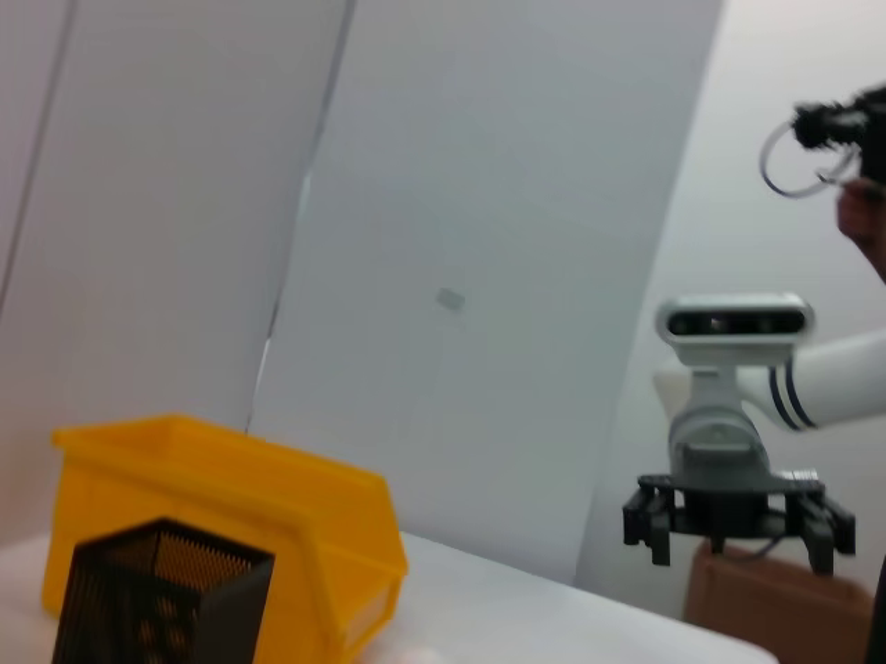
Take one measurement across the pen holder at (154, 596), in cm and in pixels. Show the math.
Physical size ≈ 9.8 cm
Edge pixels: (65, 592), (267, 592)
Size in the image = 267 - 65 = 202 px
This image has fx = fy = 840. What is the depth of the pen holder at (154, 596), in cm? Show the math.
Depth = focal length * physical size / size in the image = 840 * 9.8 / 202 = 40.8 cm
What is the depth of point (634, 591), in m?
2.82
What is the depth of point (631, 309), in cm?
92.3
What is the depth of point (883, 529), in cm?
265.8
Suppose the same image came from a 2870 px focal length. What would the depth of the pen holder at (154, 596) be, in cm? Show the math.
Depth = focal length * physical size / size in the image = 2870 * 9.8 / 202 = 139.2 cm
